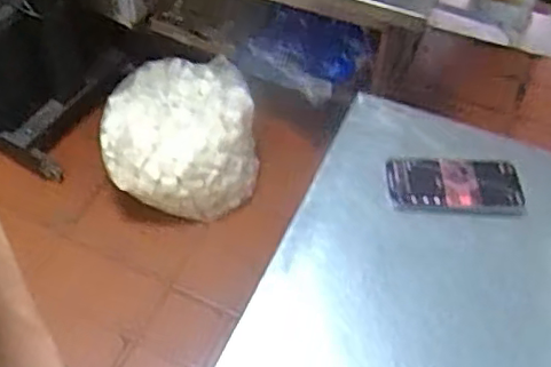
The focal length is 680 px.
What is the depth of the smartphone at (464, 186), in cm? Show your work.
Edges: (386, 184), (522, 188)
Actual size parallel to the image plane ≈ 15.3 cm
Size in pixels = √((522 − 386)² + (188 − 184)²) = 136 px
Depth = focal length × actual size / size in pixels = 680 × 15.3 / 136 = 76.5 cm
